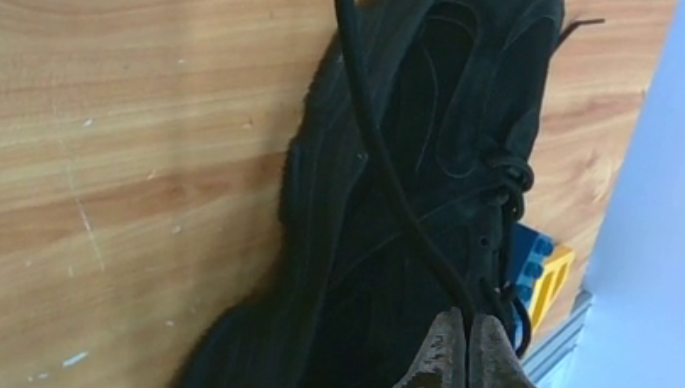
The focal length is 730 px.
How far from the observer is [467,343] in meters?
0.121

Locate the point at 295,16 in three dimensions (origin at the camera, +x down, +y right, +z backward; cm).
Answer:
(-6.4, -1.5, -27.8)

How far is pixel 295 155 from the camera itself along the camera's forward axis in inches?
11.77

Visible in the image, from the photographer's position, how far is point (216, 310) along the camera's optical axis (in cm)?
30.7

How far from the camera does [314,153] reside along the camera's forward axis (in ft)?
0.970

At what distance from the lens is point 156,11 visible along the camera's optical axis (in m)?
0.233

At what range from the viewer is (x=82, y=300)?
25.4cm

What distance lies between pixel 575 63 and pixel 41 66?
38.0cm

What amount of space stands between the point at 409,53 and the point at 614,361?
0.679 meters

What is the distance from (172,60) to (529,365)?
0.578 meters

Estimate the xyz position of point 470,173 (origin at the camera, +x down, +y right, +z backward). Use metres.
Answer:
(-0.008, 0.049, -0.277)

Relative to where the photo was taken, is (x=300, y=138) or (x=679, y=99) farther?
(x=679, y=99)

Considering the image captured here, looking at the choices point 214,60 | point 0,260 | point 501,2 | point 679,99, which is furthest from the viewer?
point 679,99

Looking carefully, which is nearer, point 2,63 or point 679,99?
point 2,63

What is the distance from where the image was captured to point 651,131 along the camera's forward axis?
744 mm

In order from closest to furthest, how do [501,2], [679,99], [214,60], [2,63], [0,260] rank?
1. [2,63]
2. [0,260]
3. [214,60]
4. [501,2]
5. [679,99]

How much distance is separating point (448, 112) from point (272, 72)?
0.217 ft

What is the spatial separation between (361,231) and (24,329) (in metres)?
0.114

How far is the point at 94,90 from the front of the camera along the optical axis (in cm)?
22.8

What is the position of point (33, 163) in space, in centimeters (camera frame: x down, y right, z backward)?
(-0.8, -8.4, -22.2)

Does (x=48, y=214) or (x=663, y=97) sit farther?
(x=663, y=97)

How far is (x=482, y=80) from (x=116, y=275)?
0.484ft

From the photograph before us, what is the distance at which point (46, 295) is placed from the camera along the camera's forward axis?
242mm
